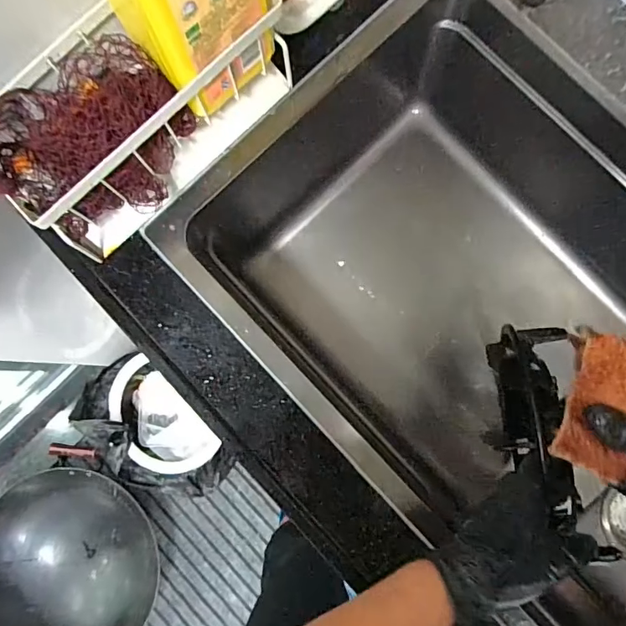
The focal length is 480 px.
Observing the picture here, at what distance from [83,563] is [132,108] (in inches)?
44.13

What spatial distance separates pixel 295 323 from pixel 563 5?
402mm

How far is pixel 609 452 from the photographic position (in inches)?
13.44

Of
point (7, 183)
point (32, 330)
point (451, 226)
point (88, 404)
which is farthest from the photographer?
point (88, 404)

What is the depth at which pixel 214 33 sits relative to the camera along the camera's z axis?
0.317 metres

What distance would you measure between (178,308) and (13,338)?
47.4cm

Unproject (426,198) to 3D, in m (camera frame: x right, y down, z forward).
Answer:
(0.150, -0.151, 0.640)

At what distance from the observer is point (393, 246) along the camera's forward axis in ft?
2.162

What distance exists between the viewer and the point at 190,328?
415 millimetres

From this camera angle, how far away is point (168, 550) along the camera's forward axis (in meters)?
1.096

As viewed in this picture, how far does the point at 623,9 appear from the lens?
1.440 ft

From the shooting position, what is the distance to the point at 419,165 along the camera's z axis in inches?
24.67

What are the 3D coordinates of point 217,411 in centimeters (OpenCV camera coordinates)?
(-8.2, 8.5, 40.2)

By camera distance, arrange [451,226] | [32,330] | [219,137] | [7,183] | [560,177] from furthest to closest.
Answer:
[32,330] > [451,226] > [560,177] > [219,137] > [7,183]

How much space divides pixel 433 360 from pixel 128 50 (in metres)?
0.444

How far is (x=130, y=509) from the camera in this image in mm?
1100

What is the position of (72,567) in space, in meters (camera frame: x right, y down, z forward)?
(-0.564, 0.598, 1.081)

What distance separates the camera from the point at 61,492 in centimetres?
109.5

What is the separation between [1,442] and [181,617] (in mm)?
592

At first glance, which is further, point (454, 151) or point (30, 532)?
point (30, 532)

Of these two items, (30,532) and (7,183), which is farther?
(30,532)

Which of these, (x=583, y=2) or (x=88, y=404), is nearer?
(x=583, y=2)

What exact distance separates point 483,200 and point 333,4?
0.308m
